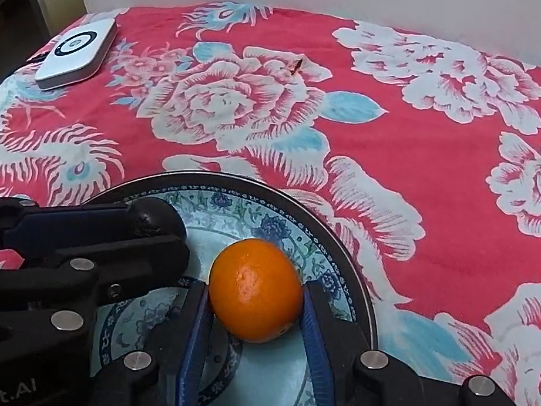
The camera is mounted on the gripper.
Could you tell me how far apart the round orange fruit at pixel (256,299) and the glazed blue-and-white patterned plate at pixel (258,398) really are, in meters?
0.038 meters

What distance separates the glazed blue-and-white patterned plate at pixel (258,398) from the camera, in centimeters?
10.9 centimeters

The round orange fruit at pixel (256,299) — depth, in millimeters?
103 millimeters

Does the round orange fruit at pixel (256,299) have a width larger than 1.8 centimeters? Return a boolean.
True

